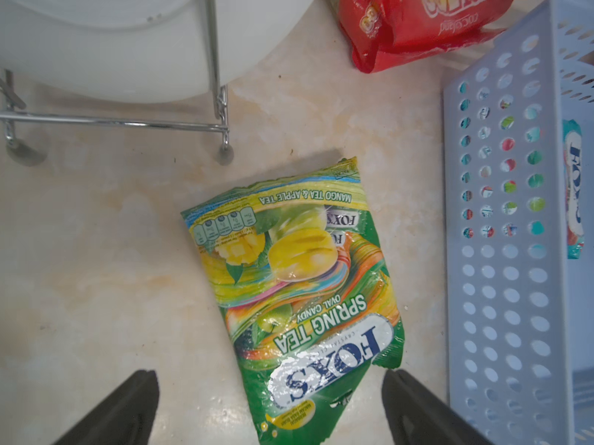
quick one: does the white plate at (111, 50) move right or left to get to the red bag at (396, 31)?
right

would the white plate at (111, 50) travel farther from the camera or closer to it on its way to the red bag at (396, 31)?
farther

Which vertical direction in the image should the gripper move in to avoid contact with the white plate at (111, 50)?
down

